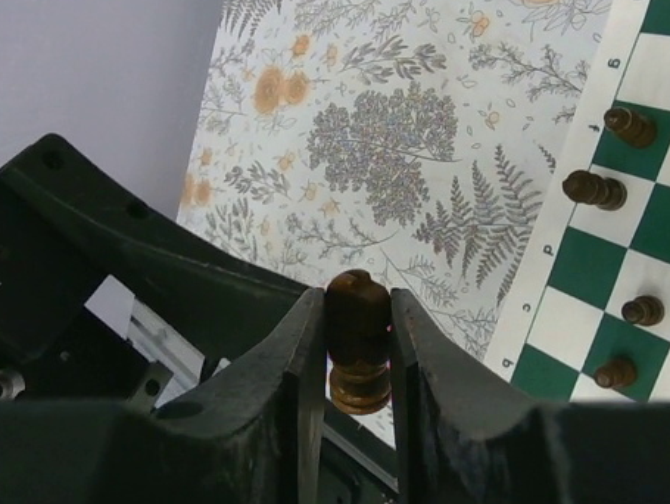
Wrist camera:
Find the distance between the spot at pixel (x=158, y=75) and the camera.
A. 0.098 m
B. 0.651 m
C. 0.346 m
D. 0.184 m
B
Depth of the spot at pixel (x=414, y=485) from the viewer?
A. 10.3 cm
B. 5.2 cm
A
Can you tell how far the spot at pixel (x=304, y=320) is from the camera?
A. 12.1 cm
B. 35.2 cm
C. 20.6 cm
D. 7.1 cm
A
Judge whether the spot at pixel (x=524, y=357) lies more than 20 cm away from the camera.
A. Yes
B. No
A
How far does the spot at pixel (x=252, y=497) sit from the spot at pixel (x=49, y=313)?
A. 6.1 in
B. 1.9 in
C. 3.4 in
A
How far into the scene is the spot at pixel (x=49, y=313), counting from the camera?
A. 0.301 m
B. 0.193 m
B
